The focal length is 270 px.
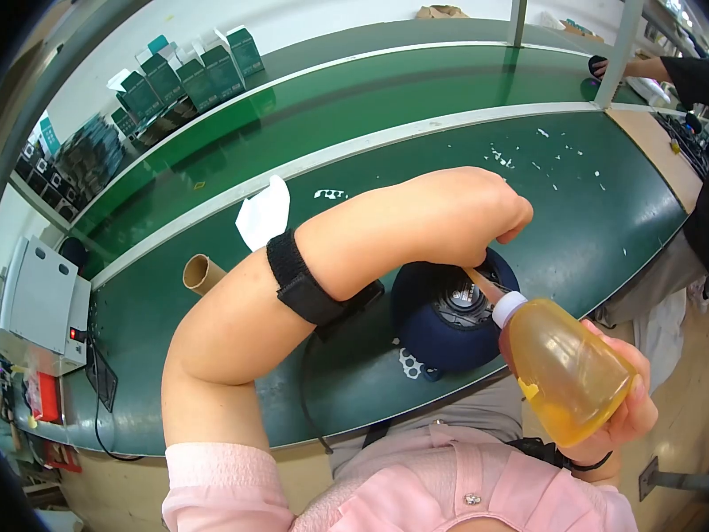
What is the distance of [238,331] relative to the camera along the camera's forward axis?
0.15 m

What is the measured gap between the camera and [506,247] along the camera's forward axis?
0.33 m

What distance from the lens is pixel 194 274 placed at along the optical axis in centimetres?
29.6

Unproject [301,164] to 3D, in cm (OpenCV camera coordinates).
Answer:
(-9.7, -18.1, 45.8)

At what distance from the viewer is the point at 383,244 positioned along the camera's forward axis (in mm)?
151

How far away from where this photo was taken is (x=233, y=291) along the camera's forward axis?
161 millimetres

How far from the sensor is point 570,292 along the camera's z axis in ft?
0.94

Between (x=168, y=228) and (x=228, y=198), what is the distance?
162 mm

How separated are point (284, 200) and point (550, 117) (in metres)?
0.62

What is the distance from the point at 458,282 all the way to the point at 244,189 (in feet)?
1.32

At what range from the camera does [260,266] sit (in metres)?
0.16

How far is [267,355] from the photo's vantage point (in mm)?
169

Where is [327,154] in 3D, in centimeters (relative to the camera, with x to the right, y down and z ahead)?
(-5.0, -20.0, 46.0)

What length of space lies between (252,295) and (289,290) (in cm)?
2.6

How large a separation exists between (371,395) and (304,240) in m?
0.21

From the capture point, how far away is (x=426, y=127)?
0.45 m

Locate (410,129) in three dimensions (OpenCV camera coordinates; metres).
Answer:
(0.101, -0.255, 0.456)
